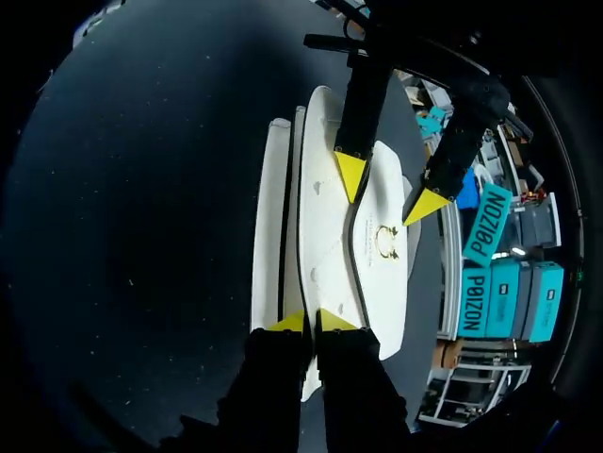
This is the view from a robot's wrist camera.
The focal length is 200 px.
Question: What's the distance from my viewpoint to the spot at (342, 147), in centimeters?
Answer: 12 centimeters

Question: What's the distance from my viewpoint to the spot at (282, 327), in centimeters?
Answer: 8 centimeters

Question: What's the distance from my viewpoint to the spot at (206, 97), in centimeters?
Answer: 11 centimeters

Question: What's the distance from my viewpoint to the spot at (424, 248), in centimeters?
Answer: 33 centimeters

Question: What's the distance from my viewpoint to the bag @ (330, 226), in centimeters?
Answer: 12 centimeters

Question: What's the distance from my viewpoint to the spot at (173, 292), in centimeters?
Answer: 9 centimeters

